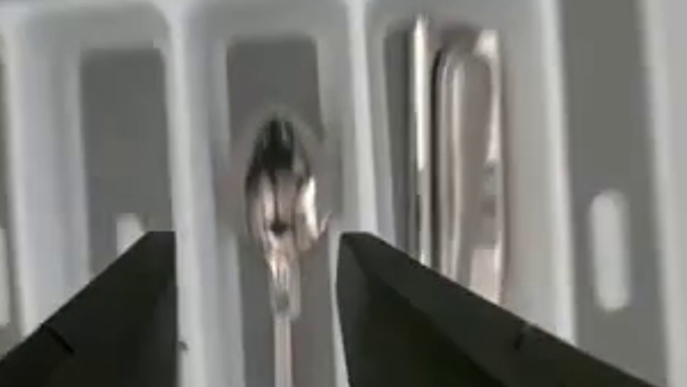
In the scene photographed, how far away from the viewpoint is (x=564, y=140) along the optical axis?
11.56 inches

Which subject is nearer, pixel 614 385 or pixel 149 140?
pixel 614 385

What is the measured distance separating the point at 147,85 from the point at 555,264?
0.166 m

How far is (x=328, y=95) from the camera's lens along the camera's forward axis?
0.286 metres

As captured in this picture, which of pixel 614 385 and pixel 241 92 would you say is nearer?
pixel 614 385

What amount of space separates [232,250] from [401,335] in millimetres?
210

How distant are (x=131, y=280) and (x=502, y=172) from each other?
0.219 metres

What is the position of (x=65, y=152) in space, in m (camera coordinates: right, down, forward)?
(-0.111, -0.016, 0.283)

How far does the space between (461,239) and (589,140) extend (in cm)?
5.9

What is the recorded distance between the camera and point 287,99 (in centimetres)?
28.8

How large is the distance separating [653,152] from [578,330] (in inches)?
2.77

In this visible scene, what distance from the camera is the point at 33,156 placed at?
0.281 m

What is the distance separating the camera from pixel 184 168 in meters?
0.286

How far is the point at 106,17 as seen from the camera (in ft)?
0.841

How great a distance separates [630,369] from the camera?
0.300 m

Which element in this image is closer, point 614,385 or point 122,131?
point 614,385

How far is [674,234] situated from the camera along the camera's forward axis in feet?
0.967

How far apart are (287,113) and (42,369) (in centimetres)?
23.1

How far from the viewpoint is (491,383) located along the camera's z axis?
6.9 cm

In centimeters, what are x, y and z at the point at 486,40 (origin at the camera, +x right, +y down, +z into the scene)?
(5.0, -5.6, 28.3)

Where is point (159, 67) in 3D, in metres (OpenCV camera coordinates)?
(-0.073, -0.050, 0.284)
